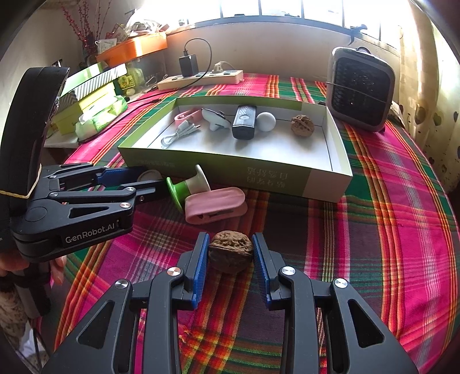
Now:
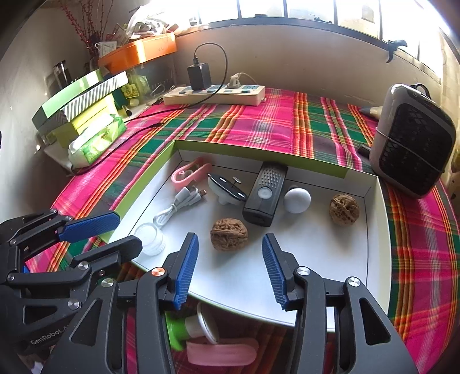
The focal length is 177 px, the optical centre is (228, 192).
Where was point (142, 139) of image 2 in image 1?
[144, 110]
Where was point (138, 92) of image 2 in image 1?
[134, 82]
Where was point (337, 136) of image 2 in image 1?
[301, 97]
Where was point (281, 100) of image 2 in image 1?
[256, 80]
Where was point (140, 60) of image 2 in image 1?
[137, 54]
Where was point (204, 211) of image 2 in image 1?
[199, 135]
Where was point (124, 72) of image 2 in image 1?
[123, 64]
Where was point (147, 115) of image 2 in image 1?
[144, 98]
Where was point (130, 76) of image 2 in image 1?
[127, 68]
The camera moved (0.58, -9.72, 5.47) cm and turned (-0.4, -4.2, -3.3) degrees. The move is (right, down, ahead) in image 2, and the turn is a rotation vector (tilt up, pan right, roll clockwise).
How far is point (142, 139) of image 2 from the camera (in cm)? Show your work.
Same point in image 1: (144, 110)
Lens distortion: too large to triangulate
Estimated depth ≈ 29.2 cm
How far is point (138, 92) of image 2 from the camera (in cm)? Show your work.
Same point in image 1: (134, 82)
Lens distortion: too large to triangulate
Estimated depth ≈ 43.7 cm
